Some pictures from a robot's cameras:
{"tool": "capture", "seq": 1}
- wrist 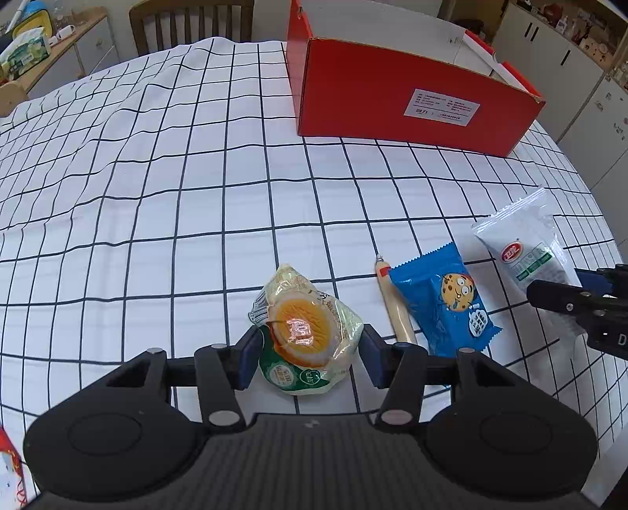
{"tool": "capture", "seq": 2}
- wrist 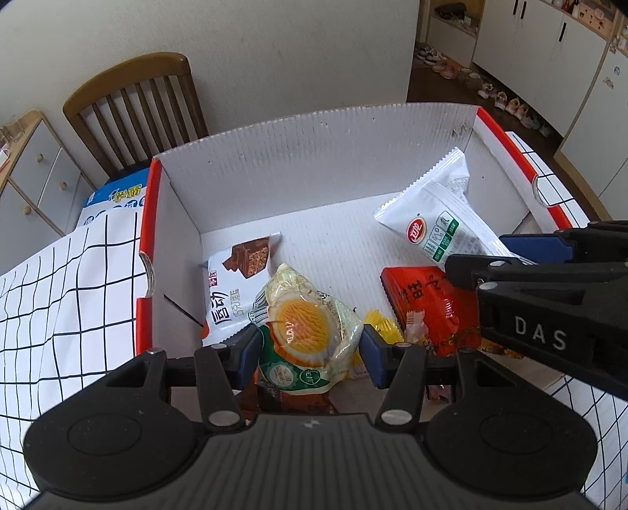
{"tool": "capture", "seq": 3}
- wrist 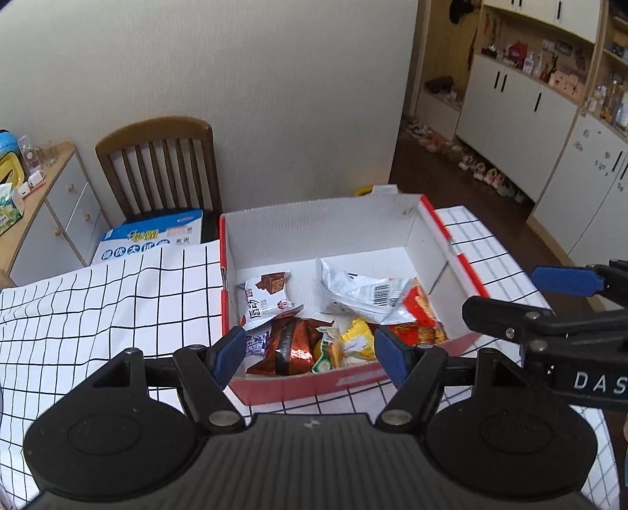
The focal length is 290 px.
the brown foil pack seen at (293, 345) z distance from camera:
300 millimeters
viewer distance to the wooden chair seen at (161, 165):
921 millimeters
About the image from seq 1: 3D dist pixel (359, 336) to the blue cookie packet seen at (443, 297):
66 millimeters
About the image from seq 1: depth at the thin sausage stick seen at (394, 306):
195 millimeters
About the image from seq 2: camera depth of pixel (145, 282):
259 millimeters
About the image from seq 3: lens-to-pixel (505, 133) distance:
1668 millimeters
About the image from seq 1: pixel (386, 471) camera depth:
44 millimeters
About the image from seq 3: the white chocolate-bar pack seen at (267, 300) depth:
346 millimeters
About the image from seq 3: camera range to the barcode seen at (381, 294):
308 millimeters
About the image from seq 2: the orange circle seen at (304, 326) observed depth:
132 millimeters
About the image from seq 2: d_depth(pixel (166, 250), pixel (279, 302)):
43 millimeters
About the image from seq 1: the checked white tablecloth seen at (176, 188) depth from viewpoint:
229 millimeters
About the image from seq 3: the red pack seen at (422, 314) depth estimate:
317 millimeters
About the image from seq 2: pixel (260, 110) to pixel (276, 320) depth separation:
769 millimeters
